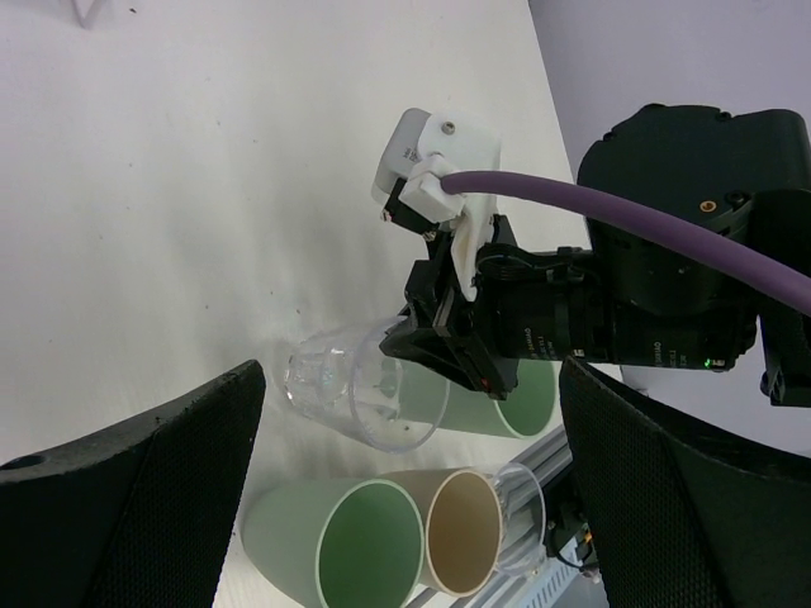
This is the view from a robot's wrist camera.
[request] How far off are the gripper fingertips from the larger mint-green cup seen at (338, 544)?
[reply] approx. 0.236 meters
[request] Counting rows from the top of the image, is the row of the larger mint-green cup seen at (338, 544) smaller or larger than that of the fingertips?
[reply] larger
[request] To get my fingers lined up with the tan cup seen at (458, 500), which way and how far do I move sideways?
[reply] 0.035 meters right
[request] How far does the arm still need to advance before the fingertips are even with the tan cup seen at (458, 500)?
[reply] approx. 0.040 meters
